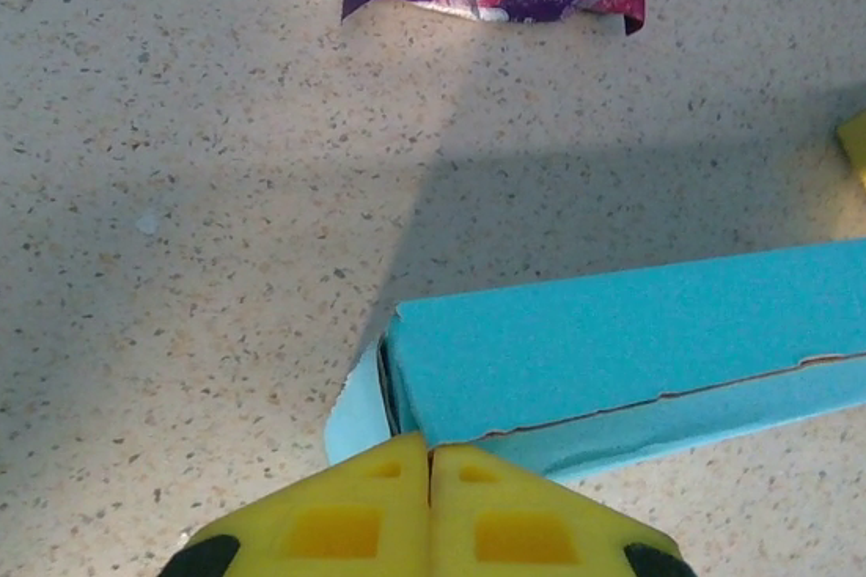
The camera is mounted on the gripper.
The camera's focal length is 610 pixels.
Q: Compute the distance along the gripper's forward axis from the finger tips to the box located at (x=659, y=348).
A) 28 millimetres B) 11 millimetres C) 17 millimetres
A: A) 28 millimetres
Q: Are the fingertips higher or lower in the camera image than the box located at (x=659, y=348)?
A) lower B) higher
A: A) lower
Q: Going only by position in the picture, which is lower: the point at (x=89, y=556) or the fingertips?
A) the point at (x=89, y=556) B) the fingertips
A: A) the point at (x=89, y=556)
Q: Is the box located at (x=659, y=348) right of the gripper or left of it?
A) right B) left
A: A) right
